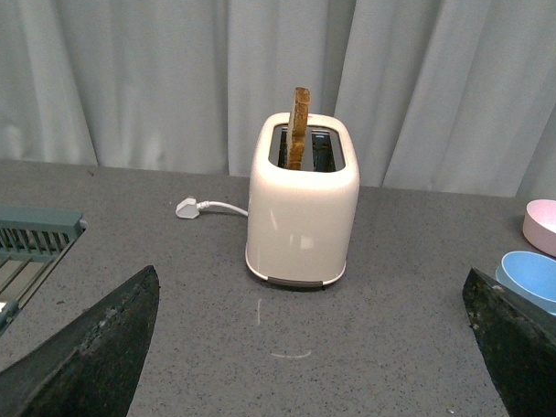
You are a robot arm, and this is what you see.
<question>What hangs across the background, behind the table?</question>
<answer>a pale grey curtain</answer>
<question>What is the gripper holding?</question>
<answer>nothing</answer>
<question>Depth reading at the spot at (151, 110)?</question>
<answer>~68.3 centimeters</answer>
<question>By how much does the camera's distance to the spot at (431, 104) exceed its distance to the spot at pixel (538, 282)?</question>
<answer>~16.9 centimeters</answer>
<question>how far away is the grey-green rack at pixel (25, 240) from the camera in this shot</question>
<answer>~59.0 centimeters</answer>
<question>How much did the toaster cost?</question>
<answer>The photo can't tell us what the toaster cost.</answer>
